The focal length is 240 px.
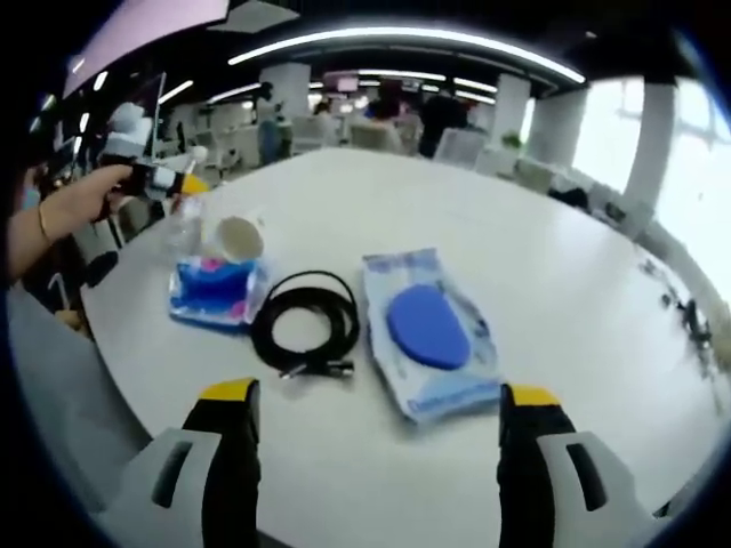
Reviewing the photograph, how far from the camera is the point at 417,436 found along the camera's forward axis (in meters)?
0.16

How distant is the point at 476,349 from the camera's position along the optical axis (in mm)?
217

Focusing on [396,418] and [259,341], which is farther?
[259,341]

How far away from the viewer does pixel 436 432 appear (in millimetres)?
162

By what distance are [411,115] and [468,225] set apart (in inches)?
118.36

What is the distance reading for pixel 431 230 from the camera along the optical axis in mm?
427

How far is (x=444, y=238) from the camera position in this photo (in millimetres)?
408

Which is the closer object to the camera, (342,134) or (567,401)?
(567,401)

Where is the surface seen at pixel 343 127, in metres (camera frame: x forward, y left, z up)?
(2.969, 0.474, 2.177)

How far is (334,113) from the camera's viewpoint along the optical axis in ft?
9.64

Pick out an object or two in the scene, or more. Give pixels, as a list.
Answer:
- coiled black cable [304, 330]

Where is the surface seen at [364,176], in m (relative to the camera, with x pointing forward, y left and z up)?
(0.668, 0.033, 0.301)

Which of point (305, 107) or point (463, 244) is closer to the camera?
point (463, 244)

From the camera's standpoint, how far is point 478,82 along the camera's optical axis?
3.65 meters

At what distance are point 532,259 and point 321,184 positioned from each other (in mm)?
527

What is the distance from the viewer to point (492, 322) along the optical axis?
0.858ft

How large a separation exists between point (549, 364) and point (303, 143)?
3.21 metres

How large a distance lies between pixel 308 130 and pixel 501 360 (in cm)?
313.4
